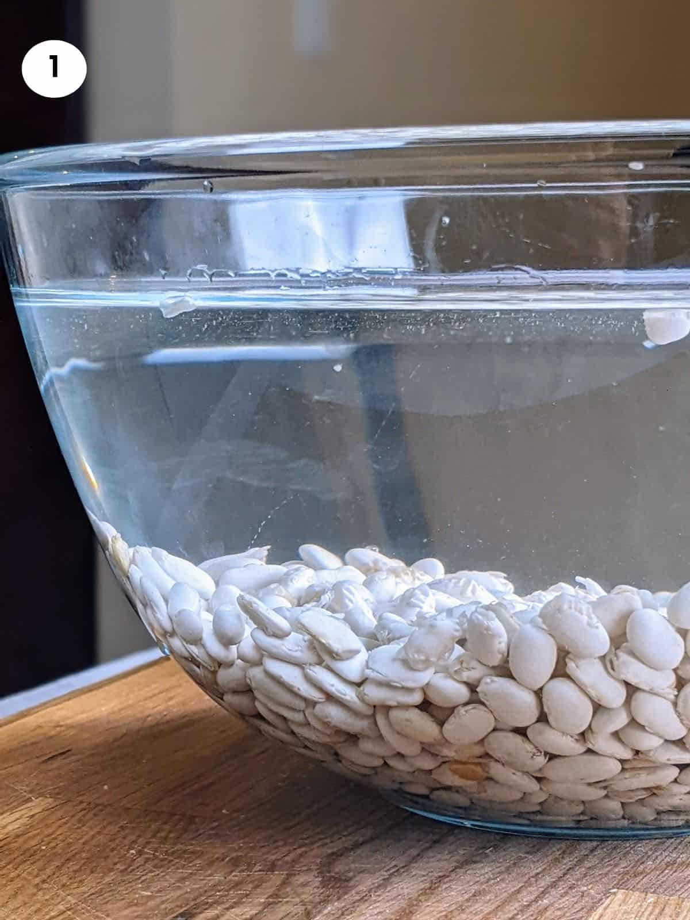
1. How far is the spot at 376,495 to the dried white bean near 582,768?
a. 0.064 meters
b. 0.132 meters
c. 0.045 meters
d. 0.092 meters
d
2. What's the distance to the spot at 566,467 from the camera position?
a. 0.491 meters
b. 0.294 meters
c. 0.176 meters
a
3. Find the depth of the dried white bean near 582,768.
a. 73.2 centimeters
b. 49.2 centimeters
b
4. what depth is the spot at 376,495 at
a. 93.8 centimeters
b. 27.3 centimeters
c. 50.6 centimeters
c
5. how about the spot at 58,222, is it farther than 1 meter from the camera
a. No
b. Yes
a
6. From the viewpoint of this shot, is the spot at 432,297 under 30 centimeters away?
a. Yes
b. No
b
